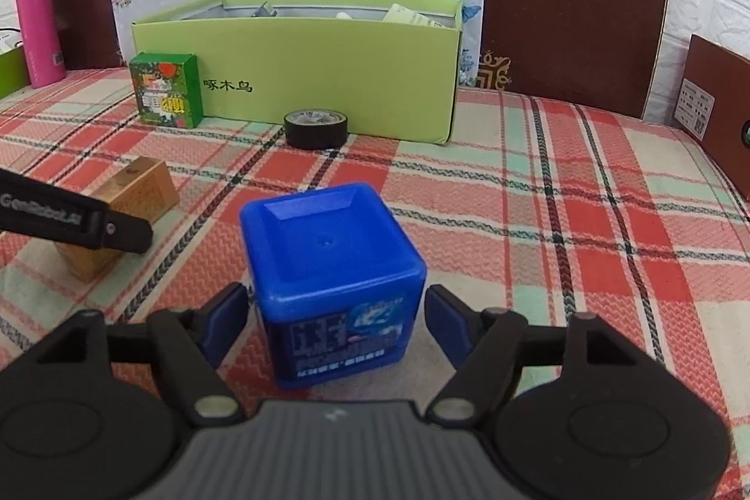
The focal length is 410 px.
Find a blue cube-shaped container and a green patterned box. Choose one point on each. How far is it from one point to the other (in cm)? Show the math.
Blue cube-shaped container: at (337, 272), depth ≈ 10.9 cm
Green patterned box: at (165, 80), depth ≈ 30.6 cm
Gap in the image plane ≈ 18.0 cm
Depth gap = 30.6 − 10.9 = 19.7 cm
Total distance = √(gap in the image plane² + depth gap²) = √(18.0² + 19.7²) = 26.7 cm
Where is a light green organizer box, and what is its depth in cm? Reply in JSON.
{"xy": [389, 75], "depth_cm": 27.2}
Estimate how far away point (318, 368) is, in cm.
11.9
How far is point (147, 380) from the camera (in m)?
0.131
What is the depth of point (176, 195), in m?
0.239
